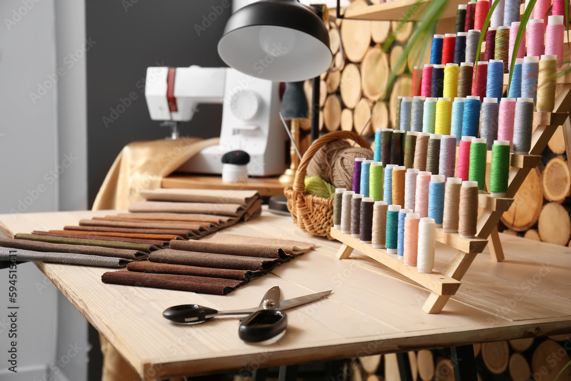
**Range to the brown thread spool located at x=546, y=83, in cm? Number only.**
96.6

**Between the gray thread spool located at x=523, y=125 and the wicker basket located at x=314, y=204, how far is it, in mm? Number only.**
437

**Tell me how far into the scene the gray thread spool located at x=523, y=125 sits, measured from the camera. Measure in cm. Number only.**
99.0

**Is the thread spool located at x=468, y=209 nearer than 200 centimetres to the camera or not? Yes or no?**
Yes

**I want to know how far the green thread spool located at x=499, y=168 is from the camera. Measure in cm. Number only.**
98.1

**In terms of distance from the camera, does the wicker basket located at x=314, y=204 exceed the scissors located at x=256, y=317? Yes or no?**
Yes

